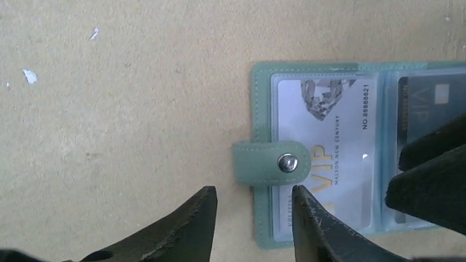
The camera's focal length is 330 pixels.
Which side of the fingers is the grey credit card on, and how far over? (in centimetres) 9.9 to the right
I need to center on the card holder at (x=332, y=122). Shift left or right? right
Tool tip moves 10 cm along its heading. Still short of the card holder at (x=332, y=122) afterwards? Nope.
